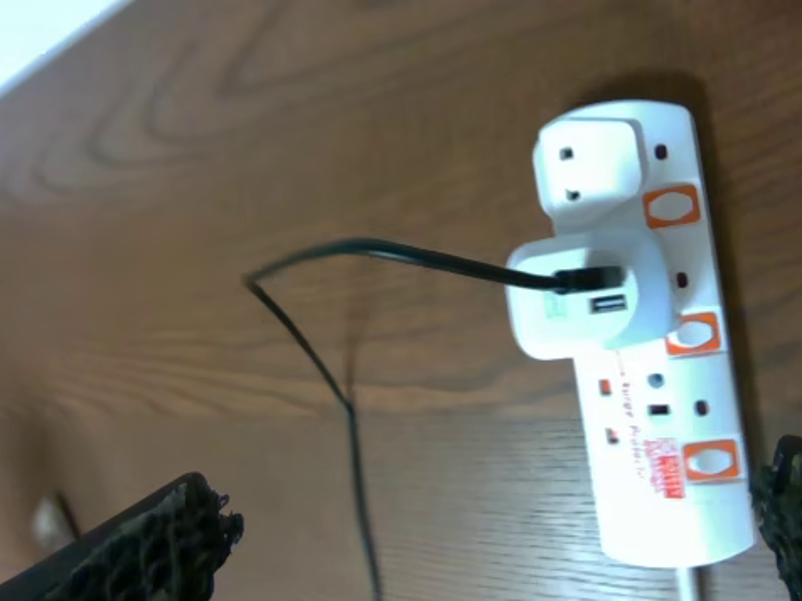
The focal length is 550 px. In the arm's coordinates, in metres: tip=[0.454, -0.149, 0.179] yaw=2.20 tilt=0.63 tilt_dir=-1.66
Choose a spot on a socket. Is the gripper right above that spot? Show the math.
Socket: pixel (659, 398)
Going straight down, the gripper lands at: (654, 373)
Error right in the image ≈ 0.003 m
Error up in the image ≈ -0.012 m
Image right, in the arm's axes = (cos(yaw), sin(yaw)) = (cos(2.20), sin(2.20)) = (-0.589, 0.808)
Image up, in the arm's axes = (-sin(yaw), cos(yaw)) = (-0.808, -0.589)
Move = error right · image right + error up · image up = 0.003 · (-0.589, 0.808) + (-0.012) · (-0.808, -0.589) = (0.008, 0.009) m
Goal = tip + move = (0.454, -0.149) + (0.008, 0.009) = (0.462, -0.140) m
Length of the move = √(0.008² + 0.009²) = 0.012 m
Lined up (within 0.02 m)? 0.012 < 0.02, so yes
